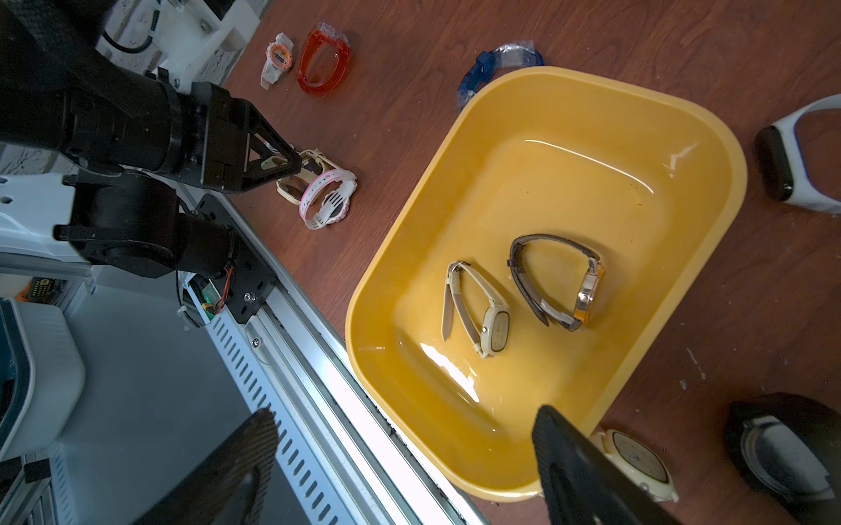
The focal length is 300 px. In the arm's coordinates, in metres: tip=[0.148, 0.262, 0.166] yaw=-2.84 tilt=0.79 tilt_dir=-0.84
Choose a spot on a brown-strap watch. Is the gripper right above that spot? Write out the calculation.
Brown-strap watch: at (582, 290)
Going straight down, the gripper lands at: (483, 372)
Offset right in the picture ≈ 0.069 m
Offset up in the picture ≈ 0.053 m
Picture right, in the arm's axes = (cos(yaw), sin(yaw)) = (cos(-2.84), sin(-2.84)) = (-0.955, -0.297)
Picture up, in the arm's axes = (-sin(yaw), cos(yaw)) = (0.297, -0.955)
Move = offset right * picture right + offset up * picture up = 0.069 * (-0.955, -0.297) + 0.053 * (0.297, -0.955) = (-0.050, -0.071) m
Goal = tip + move = (0.148, 0.262) + (-0.050, -0.071) = (0.098, 0.191) m
Distance to move = sqrt((-0.050)^2 + (-0.071)^2) = 0.087 m
Lined up (within 0.02 m)? 0.087 >= 0.02, so no
